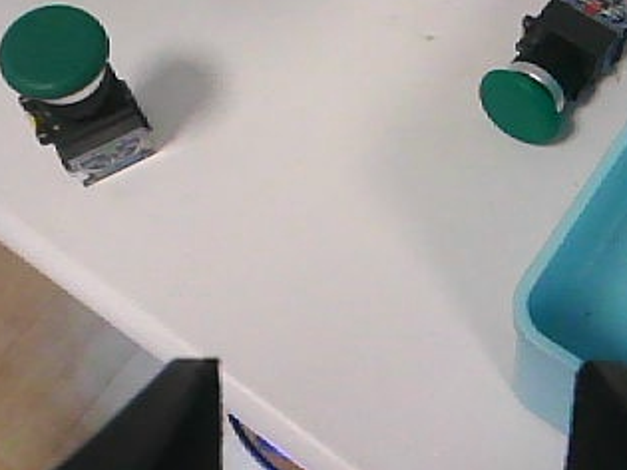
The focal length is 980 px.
1. Determine whether the green-capped button at (54,48) is narrower than 7 cm. Return JSON.
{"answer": true}
2. camera to the green-capped button at (54,48) distance pls
Report lengths in cm. Return JSON.
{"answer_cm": 34.3}
